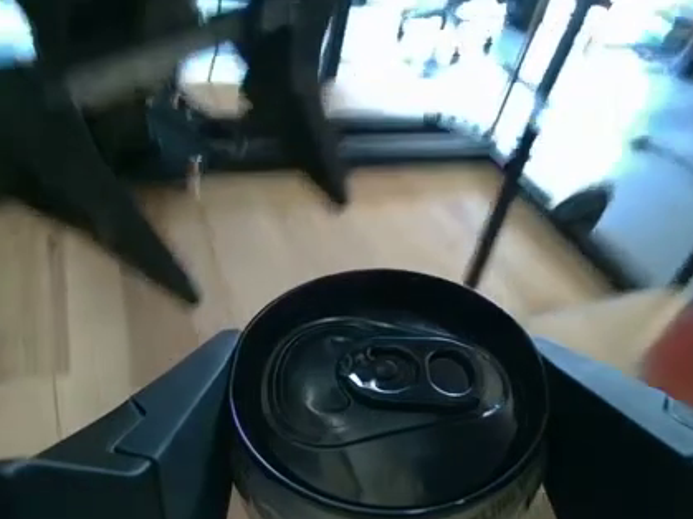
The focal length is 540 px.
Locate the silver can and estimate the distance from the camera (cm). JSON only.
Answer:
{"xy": [384, 397], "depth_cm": 8.4}

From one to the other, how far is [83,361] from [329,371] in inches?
10.15

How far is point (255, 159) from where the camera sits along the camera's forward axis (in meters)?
0.47

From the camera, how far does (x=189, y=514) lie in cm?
7.2

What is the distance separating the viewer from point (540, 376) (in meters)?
0.09

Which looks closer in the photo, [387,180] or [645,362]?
[645,362]

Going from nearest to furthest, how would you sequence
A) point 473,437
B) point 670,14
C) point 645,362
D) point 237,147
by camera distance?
1. point 473,437
2. point 645,362
3. point 237,147
4. point 670,14

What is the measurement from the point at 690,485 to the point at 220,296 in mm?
321

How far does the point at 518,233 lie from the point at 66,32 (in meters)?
0.40

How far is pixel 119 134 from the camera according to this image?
0.41 m

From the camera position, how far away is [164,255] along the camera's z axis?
0.553 ft

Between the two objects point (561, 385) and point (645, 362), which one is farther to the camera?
point (645, 362)

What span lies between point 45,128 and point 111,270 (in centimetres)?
22.4

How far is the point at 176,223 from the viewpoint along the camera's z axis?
0.40m

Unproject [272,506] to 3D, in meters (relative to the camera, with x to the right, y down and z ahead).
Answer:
(-0.011, 0.036, 0.078)

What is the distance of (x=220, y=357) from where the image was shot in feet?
0.29

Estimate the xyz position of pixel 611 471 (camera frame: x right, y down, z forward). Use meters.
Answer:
(0.036, 0.029, 0.074)

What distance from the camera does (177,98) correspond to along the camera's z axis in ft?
1.58
